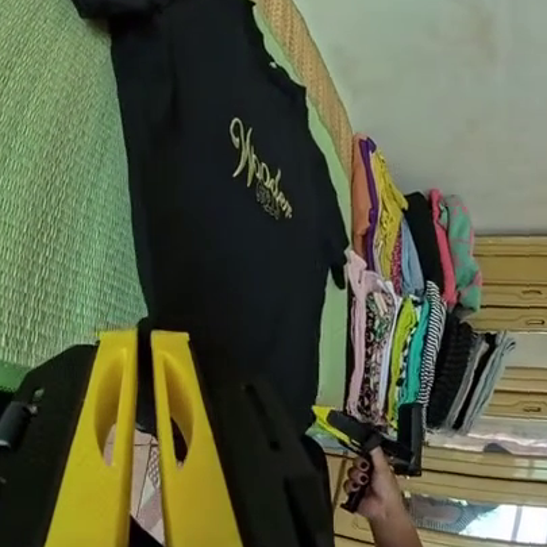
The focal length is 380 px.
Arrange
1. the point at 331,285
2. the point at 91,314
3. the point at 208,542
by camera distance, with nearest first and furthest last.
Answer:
1. the point at 208,542
2. the point at 91,314
3. the point at 331,285

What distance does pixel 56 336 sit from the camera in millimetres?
214

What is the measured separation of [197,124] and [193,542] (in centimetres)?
40.1

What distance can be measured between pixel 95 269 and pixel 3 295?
7.9cm

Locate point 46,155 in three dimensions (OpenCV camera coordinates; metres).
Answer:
(-0.148, -0.088, 0.227)

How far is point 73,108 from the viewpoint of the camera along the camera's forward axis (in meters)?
0.258

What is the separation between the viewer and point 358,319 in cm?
104.9

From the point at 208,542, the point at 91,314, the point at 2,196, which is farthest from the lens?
the point at 91,314

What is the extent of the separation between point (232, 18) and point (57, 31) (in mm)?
322

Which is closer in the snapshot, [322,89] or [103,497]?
[103,497]

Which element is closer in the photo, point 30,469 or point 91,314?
point 30,469

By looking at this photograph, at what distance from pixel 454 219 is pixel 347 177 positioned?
580 millimetres

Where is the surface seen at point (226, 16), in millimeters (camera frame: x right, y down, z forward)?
(-38, -361, 484)

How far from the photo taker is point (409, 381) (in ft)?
3.191

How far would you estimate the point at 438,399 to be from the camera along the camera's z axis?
1345 mm

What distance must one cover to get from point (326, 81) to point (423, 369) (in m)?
0.820

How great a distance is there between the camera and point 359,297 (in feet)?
3.490

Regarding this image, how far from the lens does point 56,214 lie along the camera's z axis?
22.9 cm

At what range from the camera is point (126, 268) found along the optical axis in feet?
0.938

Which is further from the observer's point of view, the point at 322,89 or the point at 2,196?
the point at 322,89

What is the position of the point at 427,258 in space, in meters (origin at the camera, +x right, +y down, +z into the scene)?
(0.603, -0.073, 1.488)

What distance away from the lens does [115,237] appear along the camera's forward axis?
28.0 cm

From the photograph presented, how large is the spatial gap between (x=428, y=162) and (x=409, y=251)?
0.355 m
